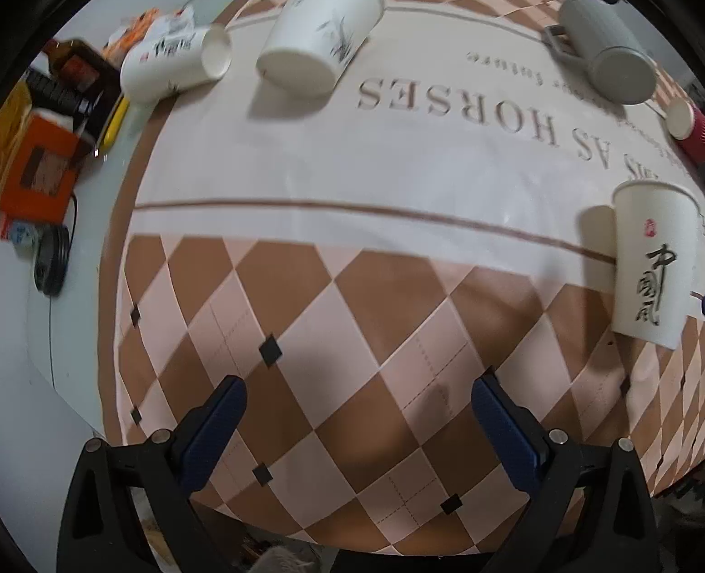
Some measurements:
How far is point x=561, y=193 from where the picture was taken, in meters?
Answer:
0.129
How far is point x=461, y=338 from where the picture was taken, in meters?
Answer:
0.131
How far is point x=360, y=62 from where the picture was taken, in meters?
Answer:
0.153
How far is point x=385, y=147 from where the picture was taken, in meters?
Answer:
0.144
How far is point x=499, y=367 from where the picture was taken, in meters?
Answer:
0.127
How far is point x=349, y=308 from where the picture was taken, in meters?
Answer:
0.139
